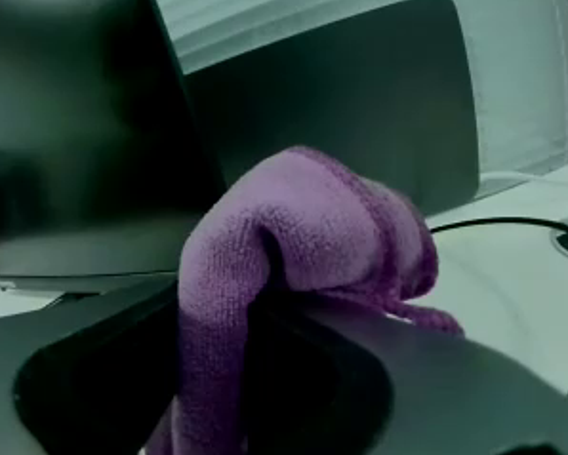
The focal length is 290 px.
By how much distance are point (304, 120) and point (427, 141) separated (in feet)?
0.440

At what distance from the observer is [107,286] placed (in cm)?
23.1

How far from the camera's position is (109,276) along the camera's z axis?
22.4cm

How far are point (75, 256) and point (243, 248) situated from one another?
0.213 metres

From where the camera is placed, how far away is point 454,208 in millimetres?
343

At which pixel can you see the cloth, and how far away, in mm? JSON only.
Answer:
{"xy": [271, 271], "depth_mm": 92}

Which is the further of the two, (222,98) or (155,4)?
(222,98)

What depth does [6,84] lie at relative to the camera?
0.132m

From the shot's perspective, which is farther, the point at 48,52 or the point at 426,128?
the point at 426,128

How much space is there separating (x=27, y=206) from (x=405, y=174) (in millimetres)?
375

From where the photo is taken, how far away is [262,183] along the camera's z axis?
3.60 inches

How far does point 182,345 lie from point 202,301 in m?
0.020

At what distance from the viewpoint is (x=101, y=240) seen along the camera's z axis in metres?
0.202

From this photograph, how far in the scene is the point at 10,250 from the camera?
0.229 meters

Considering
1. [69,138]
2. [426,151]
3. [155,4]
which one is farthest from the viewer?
[426,151]

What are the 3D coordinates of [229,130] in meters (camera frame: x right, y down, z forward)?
(-0.055, -0.100, 0.286)

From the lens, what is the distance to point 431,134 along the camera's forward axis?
28.6 centimetres

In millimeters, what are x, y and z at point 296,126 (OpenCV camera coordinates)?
(15, -101, 283)
